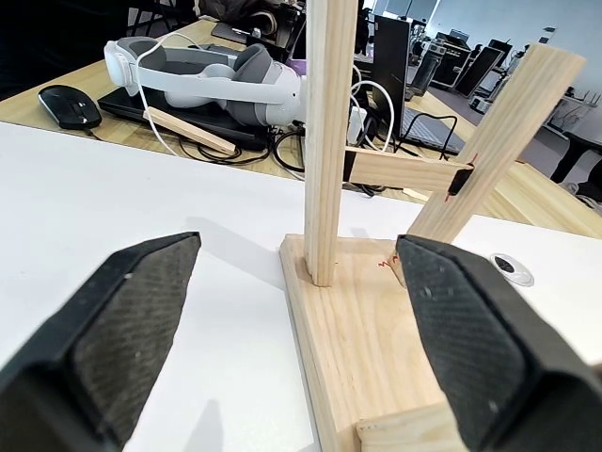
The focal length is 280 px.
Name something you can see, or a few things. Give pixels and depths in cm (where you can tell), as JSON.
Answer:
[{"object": "crossbar", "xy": [401, 171], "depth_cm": 21.5}, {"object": "wooden desk", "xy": [37, 112], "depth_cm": 40.4}, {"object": "headset", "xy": [206, 75]}]

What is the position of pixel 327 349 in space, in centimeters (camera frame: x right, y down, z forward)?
(2.1, 8.4, 20.6)

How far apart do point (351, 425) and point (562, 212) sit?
73.3cm

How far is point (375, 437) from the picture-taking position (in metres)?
0.159

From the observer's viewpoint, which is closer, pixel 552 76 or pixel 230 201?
pixel 552 76

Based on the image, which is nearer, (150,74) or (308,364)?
(308,364)

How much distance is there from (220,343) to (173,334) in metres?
0.145

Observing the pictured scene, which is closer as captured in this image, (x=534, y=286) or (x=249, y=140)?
(x=534, y=286)

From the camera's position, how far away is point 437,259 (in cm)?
7.5

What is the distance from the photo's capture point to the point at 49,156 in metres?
0.327

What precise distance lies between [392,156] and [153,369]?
193 millimetres

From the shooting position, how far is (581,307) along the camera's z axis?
1.203 feet

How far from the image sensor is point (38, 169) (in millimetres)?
307

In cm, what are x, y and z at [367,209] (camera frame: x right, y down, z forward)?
(10.0, -3.5, 41.8)

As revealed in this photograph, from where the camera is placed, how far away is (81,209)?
28.0cm

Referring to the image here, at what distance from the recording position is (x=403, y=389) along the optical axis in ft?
0.649

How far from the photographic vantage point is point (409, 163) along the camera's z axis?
21.2 cm

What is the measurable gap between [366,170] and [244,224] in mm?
164
